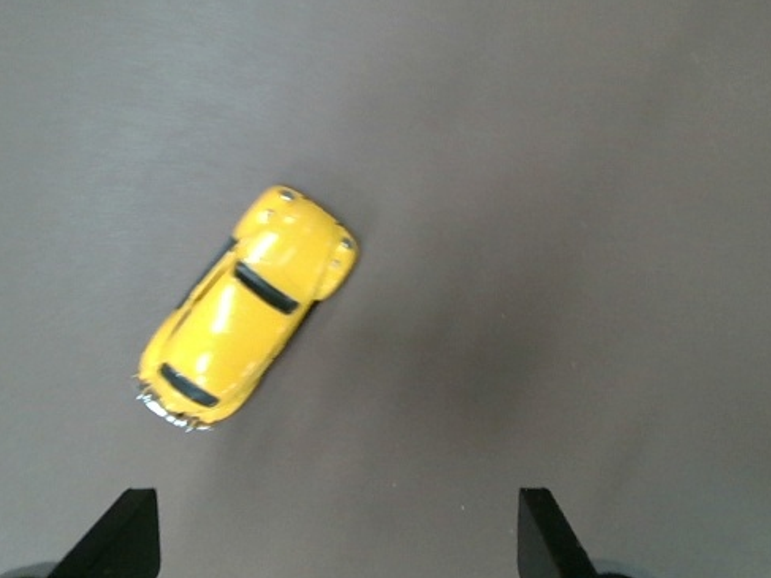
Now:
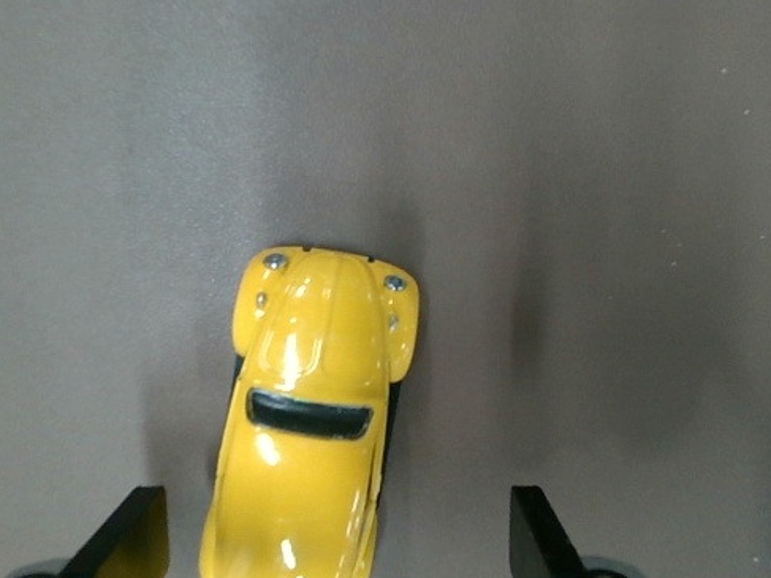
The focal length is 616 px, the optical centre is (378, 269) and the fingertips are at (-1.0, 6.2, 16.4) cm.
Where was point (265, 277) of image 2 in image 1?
[276, 202]
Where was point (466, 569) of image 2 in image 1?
[296, 432]
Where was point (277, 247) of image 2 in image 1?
[289, 188]
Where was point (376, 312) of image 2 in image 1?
[327, 254]
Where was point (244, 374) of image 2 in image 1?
[236, 249]
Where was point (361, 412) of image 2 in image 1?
[293, 303]
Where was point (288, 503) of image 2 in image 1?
[224, 332]
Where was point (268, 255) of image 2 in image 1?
[282, 190]
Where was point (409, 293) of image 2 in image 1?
[351, 253]
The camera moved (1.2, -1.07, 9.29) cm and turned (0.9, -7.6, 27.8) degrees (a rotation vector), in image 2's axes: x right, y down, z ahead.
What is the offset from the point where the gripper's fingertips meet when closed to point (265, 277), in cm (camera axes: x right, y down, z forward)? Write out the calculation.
Same point in image 1: (276, 202)
Lens distortion: small
With the camera's turn undone = (276, 202) rotated by (-0.9, 7.6, -27.8) degrees = (339, 247)
Parallax in x = 339 - 265 = 74 px
Pixels from centre = 339 - 378 = -39 px
Depth = (focal length · move right - pixels from centre · move ahead) / parallax = (616 · 1.2 - (-39) · 9.29) / 74 = (739.2 - (-362.31)) / 74 = 1101.51 / 74 = 14.9 cm
Right of the camera = (x - centre x) · depth / focal length = (265 - 378) · 14.9 / 616 = -2.7 cm
Down from the camera = (y - centre y) · depth / focal length = (277 - 269) · 14.9 / 616 = 0.2 cm
Offset = (right, down, depth) - fingertips = (-2.7, 0.2, 14.9) - (-1.0, 6.2, 16.4) = (-1.7, -6.0, -1.5) cm
Would closing now pinch that exact spot? no
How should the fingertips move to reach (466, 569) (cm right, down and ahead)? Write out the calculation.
Same point in image 1: (296, 432)
Lens distortion: small
With the camera's turn undone = (296, 432) rotated by (-0.9, 7.6, -27.8) degrees = (463, 442)
Parallax in y = 442 - 569 = -127 px
Pixels from centre = 442 - 269 = 173 px
Depth = (focal length · move down - pixels from centre · move ahead) / parallax = (616 · (-1.07) - 173 · 9.29) / (-127) = (-659.12 - 1607.17) / (-127) = -2266.29 / (-127) = 17.8 cm
Right of the camera = (x - centre x) · depth / focal length = (466 - 378) · 17.8 / 616 = 2.5 cm
Down from the camera = (y - centre y) · depth / focal length = (569 - 269) · 17.8 / 616 = 8.7 cm
Offset = (right, down, depth) - fingertips = (2.5, 8.7, 17.8) - (-1.0, 6.2, 16.4) = (3.5, 2.5, 1.4) cm
Would closing now pinch that exact spot? no
